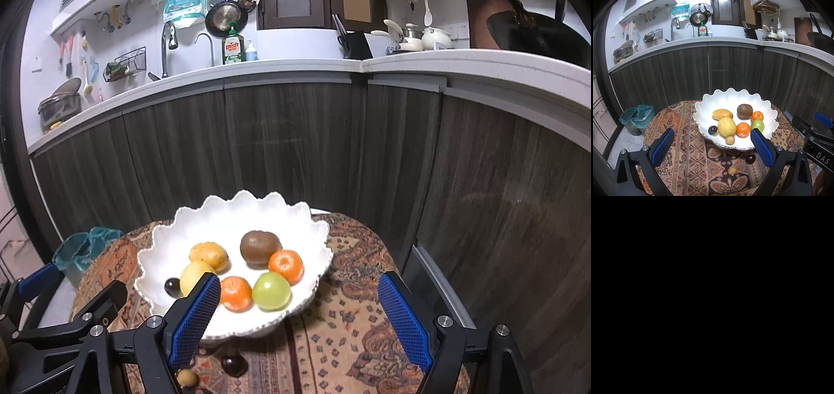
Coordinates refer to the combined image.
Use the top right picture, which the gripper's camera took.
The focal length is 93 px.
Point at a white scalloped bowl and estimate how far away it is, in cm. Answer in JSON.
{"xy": [766, 105], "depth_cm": 31.7}
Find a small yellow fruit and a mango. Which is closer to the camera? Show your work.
Small yellow fruit: at (732, 170), depth ≈ 17.3 cm
Mango: at (722, 114), depth ≈ 31.3 cm
Depths: 17.3 < 31.3
Closer to the camera: small yellow fruit
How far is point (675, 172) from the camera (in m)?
0.175
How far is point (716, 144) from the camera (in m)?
0.191
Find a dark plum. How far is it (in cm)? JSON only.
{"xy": [713, 130], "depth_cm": 25.9}
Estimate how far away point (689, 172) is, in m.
0.180
